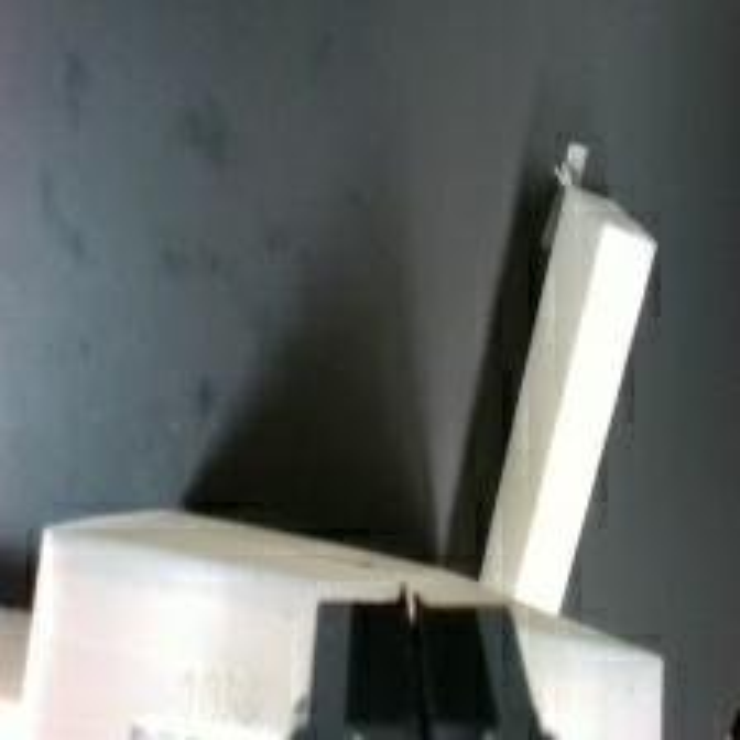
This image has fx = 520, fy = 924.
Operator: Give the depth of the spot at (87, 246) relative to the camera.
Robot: 7.5 in
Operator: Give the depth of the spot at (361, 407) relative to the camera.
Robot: 8.5 in
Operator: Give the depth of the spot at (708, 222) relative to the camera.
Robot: 8.4 in
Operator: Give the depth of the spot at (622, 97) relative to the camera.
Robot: 7.7 in
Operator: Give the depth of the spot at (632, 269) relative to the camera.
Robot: 7.1 in
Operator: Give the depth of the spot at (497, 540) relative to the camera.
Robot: 9.1 in
